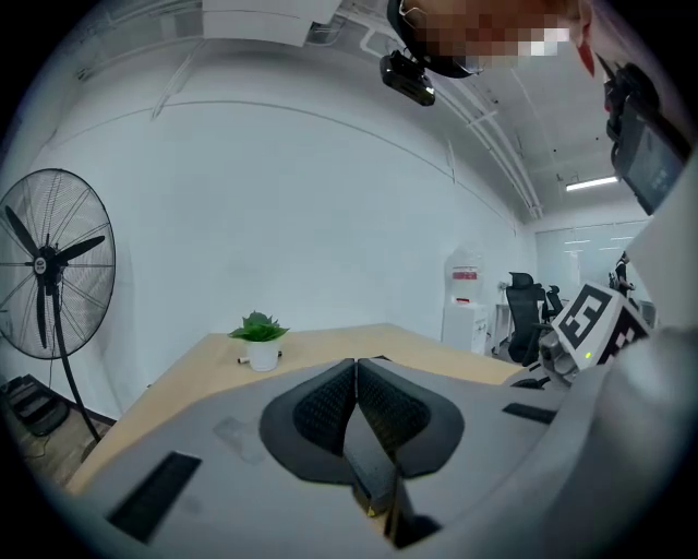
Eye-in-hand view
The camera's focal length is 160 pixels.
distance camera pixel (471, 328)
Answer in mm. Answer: Roughly 983 millimeters
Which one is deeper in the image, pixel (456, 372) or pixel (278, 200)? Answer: Pixel (278, 200)
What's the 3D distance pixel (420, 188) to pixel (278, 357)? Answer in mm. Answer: Roughly 1406 millimeters
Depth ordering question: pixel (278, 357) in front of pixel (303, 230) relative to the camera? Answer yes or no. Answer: Yes
